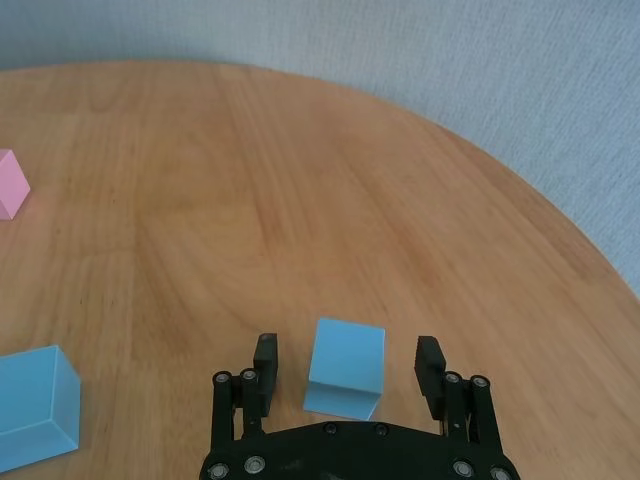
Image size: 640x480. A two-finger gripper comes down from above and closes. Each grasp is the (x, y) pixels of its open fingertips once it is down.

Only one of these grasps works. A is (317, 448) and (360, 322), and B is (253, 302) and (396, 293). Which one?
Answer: A

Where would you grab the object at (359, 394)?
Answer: [[283, 368], [396, 388]]

